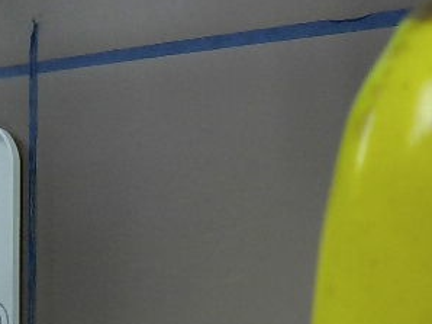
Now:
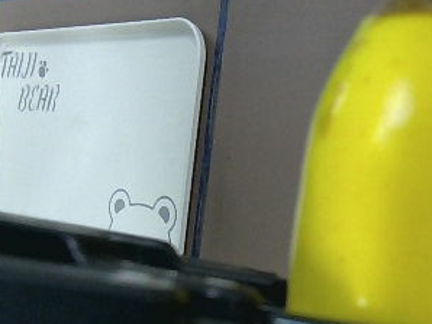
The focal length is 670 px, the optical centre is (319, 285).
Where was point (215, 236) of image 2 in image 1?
out of view
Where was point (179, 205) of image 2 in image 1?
[9, 310]
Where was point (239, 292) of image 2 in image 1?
moved
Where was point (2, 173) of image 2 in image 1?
out of view
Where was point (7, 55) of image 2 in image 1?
out of view
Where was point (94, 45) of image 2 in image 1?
out of view
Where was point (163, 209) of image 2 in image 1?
out of view
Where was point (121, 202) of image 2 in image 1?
out of view
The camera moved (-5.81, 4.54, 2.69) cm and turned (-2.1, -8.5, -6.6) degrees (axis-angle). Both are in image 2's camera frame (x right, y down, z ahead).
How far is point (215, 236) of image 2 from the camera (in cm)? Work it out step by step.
Same point in image 1: out of view, so can't triangulate
Depth ≈ 58.1 cm
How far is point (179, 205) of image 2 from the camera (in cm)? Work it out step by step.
Same point in image 1: (9, 310)
Lens distortion: small
Without the rotation = (9, 310) rotated by (2.1, 8.5, 6.6) degrees = (123, 256)
Shift in x = 123 - 179 = -56 px
Pixels from centre = 123 - 319 = -196 px
Depth = (focal length * move right - pixels from centre * move ahead) / shift = (670 * (-5.81) - (-196) * 2.69) / (-56) = (-3892.7 - (-527.24)) / (-56) = -3365.46 / (-56) = 60.1 cm
